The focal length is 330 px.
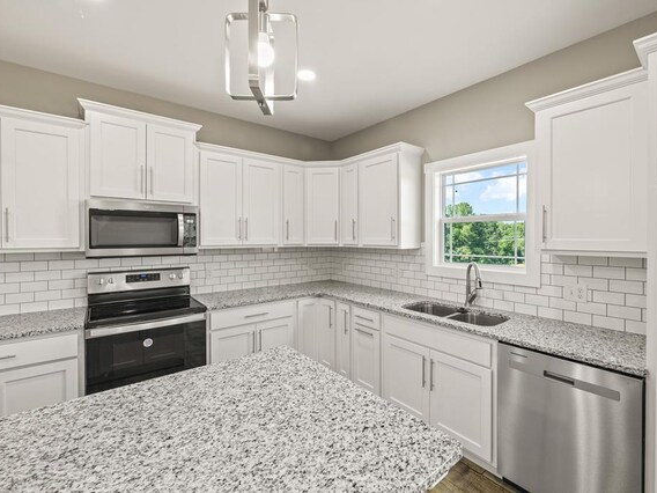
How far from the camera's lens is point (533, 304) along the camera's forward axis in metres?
2.33

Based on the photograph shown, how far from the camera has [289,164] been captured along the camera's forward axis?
3613mm

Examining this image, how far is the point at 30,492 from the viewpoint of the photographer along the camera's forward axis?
2.32 feet

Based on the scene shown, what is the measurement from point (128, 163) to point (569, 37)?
3.23 m

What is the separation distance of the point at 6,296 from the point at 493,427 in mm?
3474

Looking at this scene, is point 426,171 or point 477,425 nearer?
point 477,425

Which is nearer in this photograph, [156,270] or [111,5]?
[111,5]

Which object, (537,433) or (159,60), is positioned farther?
(159,60)

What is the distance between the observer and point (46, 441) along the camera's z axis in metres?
0.89

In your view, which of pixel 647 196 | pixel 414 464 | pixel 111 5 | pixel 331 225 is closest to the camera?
pixel 414 464

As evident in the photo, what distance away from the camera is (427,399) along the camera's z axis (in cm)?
240

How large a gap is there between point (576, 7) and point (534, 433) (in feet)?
7.80

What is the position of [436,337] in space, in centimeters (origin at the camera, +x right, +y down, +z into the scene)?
(77, 65, 232)

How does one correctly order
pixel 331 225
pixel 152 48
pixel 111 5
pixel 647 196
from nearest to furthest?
pixel 647 196, pixel 111 5, pixel 152 48, pixel 331 225

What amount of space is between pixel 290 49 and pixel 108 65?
4.57 feet

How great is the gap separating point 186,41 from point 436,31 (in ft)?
5.25

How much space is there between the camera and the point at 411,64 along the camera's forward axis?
2.42m

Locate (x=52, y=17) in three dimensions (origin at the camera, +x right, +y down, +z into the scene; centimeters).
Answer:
(-160, -133, 198)

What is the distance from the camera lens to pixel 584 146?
182 cm

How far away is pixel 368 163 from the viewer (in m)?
3.32

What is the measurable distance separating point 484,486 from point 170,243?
9.35 feet

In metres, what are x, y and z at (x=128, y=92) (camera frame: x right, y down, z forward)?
(-1.74, -1.35, 2.95)

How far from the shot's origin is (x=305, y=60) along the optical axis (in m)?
2.41
